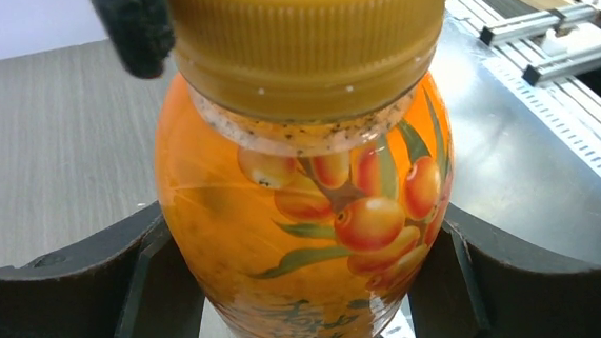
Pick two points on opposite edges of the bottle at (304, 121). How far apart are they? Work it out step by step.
True size ≈ 6.0 cm
Edge pixels: (159, 121), (447, 121)
Size in the image = 447 - 159 = 288 px
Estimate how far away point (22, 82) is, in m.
0.619
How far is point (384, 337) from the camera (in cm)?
40.1
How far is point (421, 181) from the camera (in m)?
0.078
